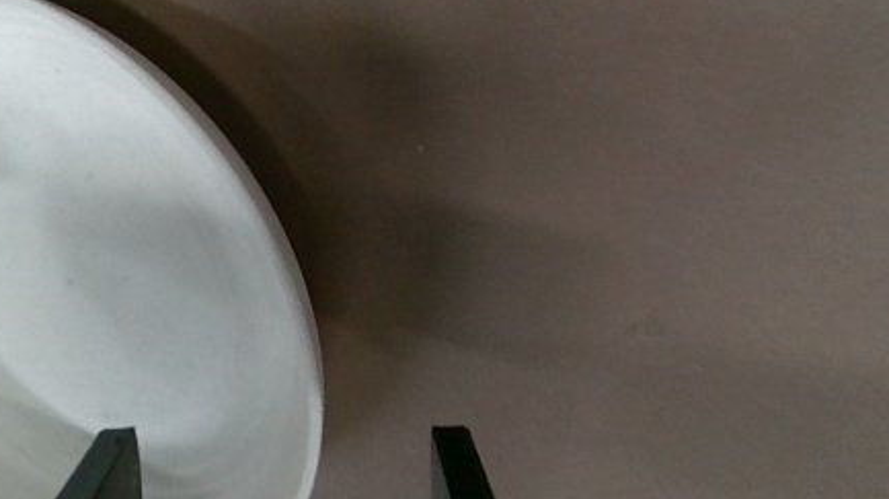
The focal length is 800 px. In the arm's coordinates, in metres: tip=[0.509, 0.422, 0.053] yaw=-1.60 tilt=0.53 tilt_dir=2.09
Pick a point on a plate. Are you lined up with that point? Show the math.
Plate: at (46, 253)
Spot straight below the gripper: (385, 331)
Error right in the picture: about -0.111 m
Error up in the picture: about 0.002 m
Picture right, in the arm's axes = (cos(yaw), sin(yaw)) = (cos(-1.60), sin(-1.60)) = (-0.029, -1.000)
Picture up, in the arm's axes = (-sin(yaw), cos(yaw)) = (1.000, -0.029)
Move = error right * picture right + error up * picture up = -0.111 * (-0.029, -1.000) + 0.002 * (1.000, -0.029) = (0.005, 0.111) m
New position = tip + move = (0.509, 0.422) + (0.005, 0.111) = (0.514, 0.533) m
Distance to move = sqrt(0.005^2 + 0.111^2) = 0.111 m
Lined up (within 0.02 m)? 0.111 >= 0.02, so no
